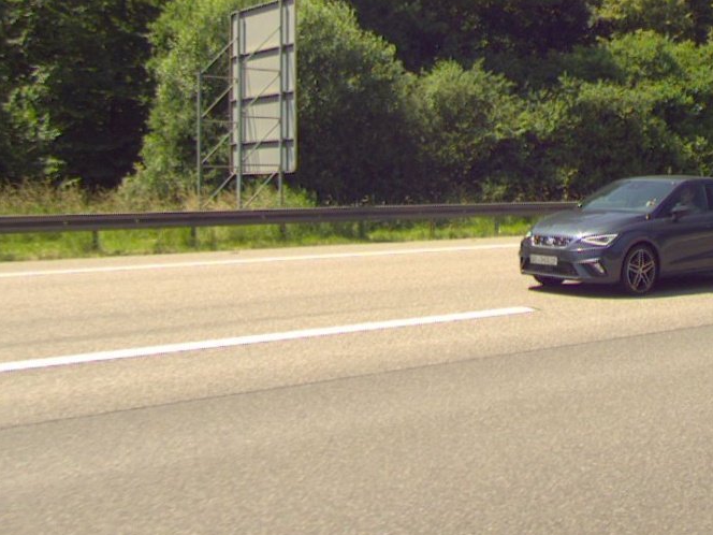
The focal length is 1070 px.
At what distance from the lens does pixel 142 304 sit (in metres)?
12.2

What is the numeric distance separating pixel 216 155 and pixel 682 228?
16406mm

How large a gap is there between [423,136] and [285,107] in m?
9.22

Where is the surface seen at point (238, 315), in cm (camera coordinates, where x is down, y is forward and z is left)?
(45, 1121, 118)

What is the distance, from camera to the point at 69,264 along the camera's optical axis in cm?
1756

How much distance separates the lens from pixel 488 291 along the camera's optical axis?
43.5ft

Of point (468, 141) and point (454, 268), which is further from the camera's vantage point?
point (468, 141)

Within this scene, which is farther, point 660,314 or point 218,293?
point 218,293

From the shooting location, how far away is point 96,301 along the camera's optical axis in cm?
1250

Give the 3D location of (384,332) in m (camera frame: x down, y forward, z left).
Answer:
(0.57, 9.96, -0.28)

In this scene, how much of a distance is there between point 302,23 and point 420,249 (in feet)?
33.7

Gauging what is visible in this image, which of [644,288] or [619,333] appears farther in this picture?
[644,288]

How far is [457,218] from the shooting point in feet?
95.4

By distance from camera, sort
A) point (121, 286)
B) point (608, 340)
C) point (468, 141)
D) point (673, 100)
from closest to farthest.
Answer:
point (608, 340) → point (121, 286) → point (468, 141) → point (673, 100)

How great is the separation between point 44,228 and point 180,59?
34.8ft

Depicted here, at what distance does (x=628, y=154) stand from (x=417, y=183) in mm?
8786

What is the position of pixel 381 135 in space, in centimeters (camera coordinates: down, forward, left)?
(-357, 2986, -74)

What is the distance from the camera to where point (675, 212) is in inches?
523

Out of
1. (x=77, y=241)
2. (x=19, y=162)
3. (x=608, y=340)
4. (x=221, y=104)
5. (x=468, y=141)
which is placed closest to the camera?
(x=608, y=340)

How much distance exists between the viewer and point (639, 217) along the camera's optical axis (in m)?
13.1

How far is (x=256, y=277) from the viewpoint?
1501 cm

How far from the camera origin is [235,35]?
24.9m

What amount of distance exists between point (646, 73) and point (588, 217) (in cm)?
2674
